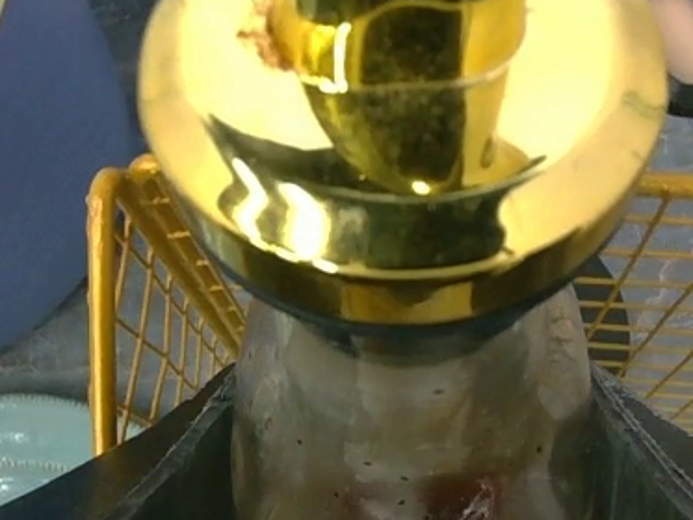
Q1. Would the point at 21,398 be more than 70 cm from the camera in this shot? Write 1 for yes and 0 for no.
A1. 0

Q2. Roughly how far is the point at 21,398 from the point at 216,121 in the actual scene? Answer in cm. A rough figure will do. Answer in a sentence.
A2. They're about 31 cm apart.

Q3. What's the camera's distance to the point at 216,121? Answer in cm. A rough figure will do. Tell me briefly.
A3. About 7 cm.

Q4. Can you measure the point at 188,285 to the point at 628,403? Answer in cm. A rough figure will do. Answer in a sentence.
A4. It comes to 9 cm.

Q5. What's the z-distance of the point at 472,513 from the camera? Answer in cm. A rough figure will do. Tell me briefly.
A5. Roughly 10 cm from the viewpoint.

Q6. Would the point at 556,242 be more than 4.7 cm from the camera in this shot? Write 1 for yes and 0 for no.
A6. 1

Q7. Say which is more distant from the camera: the point at 91,485 or the point at 628,403. Tell me briefly.
A7. The point at 628,403, by depth.

